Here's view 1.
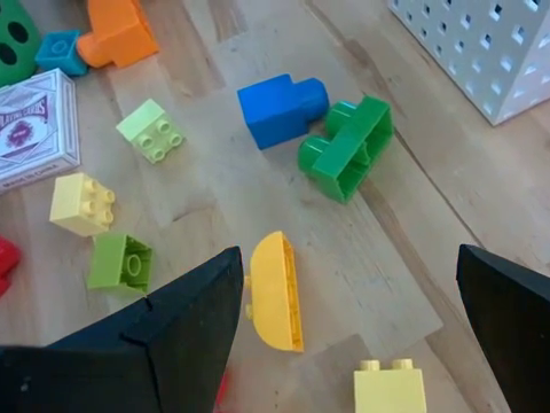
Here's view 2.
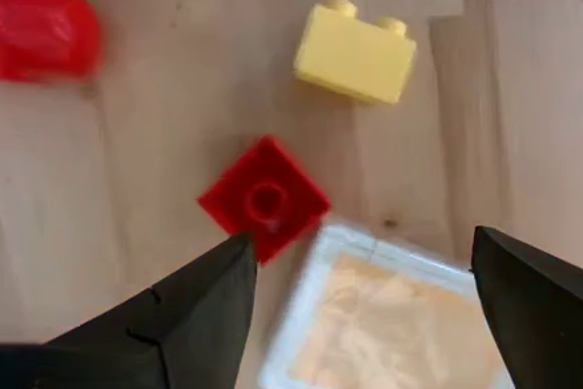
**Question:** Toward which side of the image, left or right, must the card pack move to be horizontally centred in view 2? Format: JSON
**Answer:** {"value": "left"}

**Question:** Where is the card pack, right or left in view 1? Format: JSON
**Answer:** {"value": "left"}

